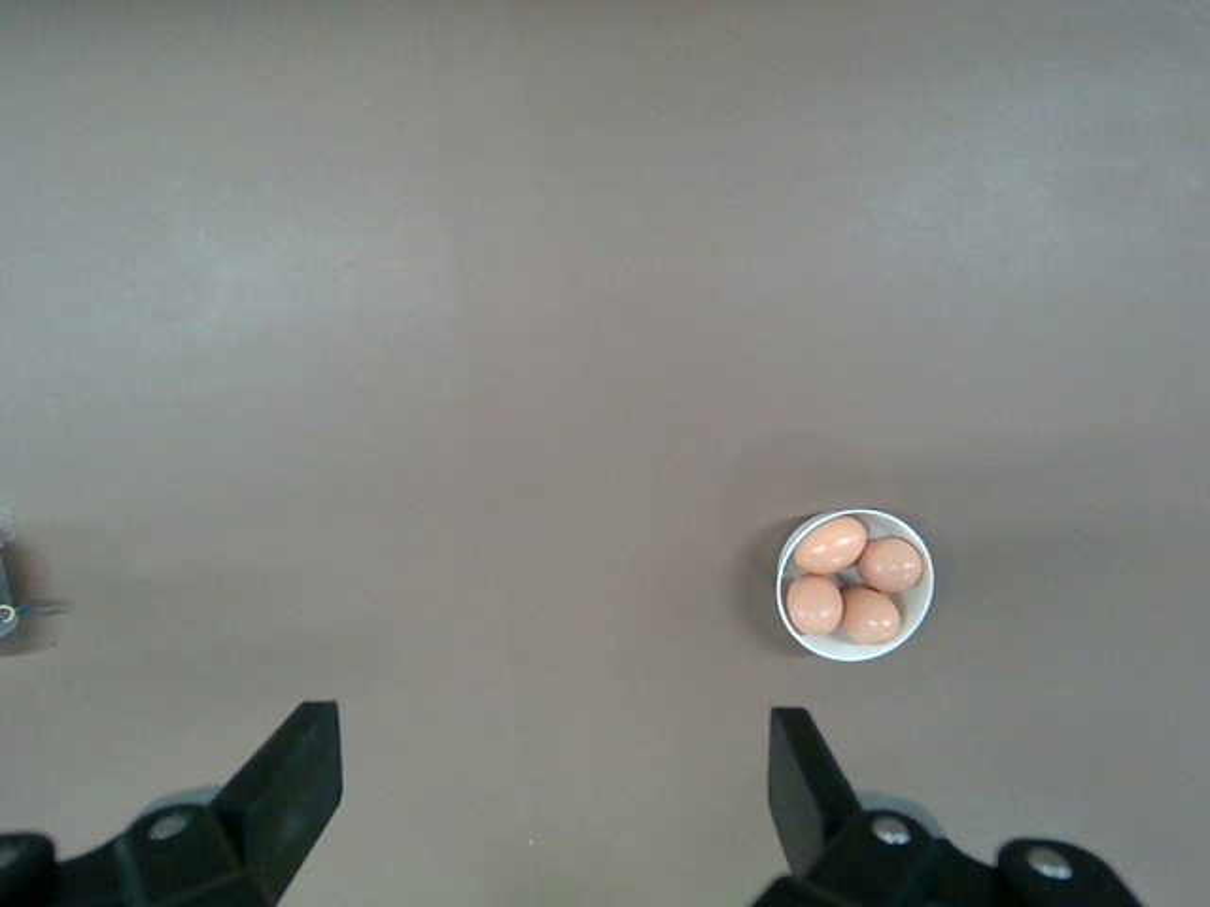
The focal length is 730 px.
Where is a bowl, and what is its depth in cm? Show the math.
Position in the image: (914, 603)
Edges: (777, 584), (933, 584)
Size in pixels = 933 - 777 = 156 px
Real size: about 11.5 cm
Distance from the camera = focal length * real size / size in pixels = 730 * 11.5 / 156 = 53.8 cm
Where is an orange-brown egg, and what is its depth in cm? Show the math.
Position in the image: (834, 543)
Edges: (807, 571), (858, 520)
Size in pixels = sqrt((858 - 807)^2 + (571 - 520)^2) = 72 px
Real size: about 5.5 cm
Distance from the camera = focal length * real size / size in pixels = 730 * 5.5 / 72 = 55.8 cm
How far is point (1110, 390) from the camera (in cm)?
56.7
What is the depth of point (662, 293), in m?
0.553
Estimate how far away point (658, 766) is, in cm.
61.1
